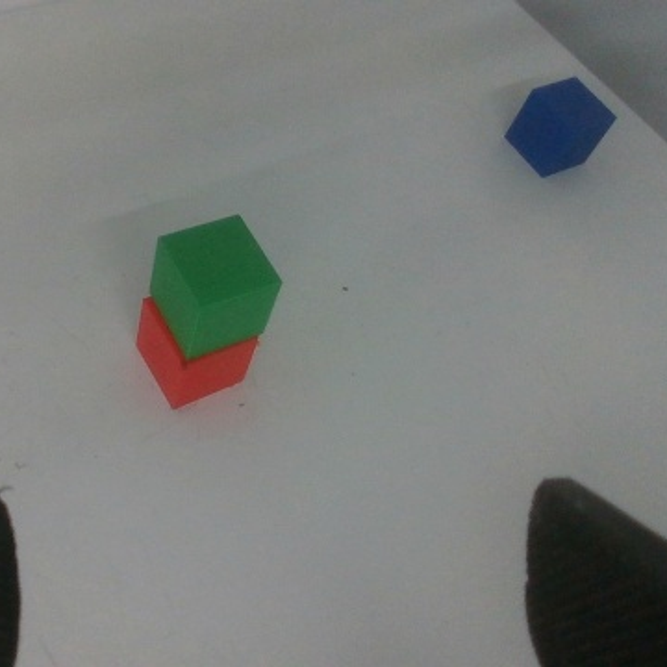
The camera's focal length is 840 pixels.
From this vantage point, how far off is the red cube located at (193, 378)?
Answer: Approx. 47.1 cm
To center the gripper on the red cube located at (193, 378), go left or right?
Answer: Left
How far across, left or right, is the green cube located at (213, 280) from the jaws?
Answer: 1.9 cm to the left
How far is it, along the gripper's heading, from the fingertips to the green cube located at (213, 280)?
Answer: Approx. 30.5 cm
